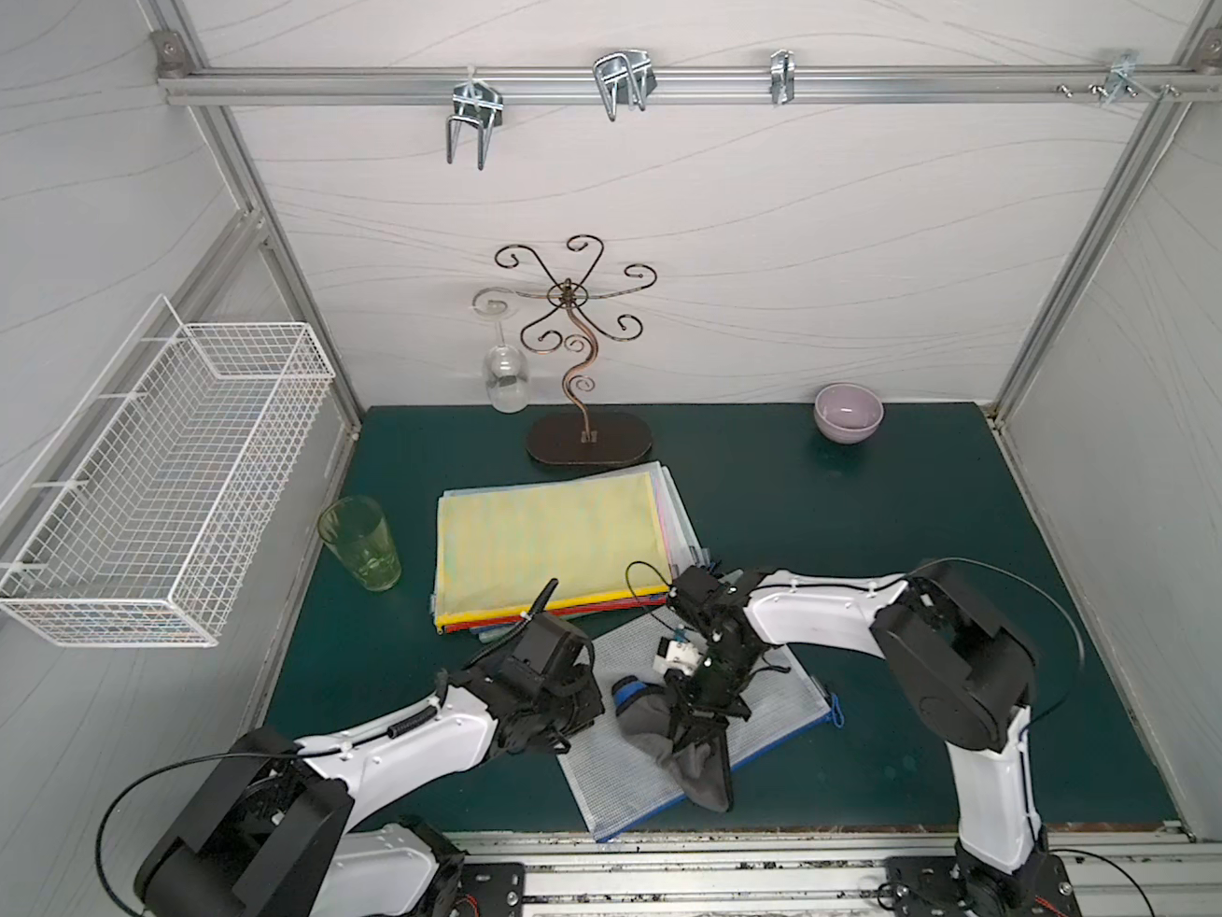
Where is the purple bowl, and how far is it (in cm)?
(846, 413), 120.2 cm
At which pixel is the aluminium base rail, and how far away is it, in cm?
(1132, 892), 68.9 cm
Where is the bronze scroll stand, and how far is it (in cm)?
(561, 442), 118.0 cm
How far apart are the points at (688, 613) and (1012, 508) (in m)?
0.646
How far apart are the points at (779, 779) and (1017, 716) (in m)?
0.355
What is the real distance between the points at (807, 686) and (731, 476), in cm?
37.4
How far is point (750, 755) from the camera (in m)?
0.844
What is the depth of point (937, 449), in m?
1.201
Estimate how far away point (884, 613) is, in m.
0.544
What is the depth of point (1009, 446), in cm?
125.9
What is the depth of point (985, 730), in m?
0.512
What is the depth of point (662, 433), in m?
1.197
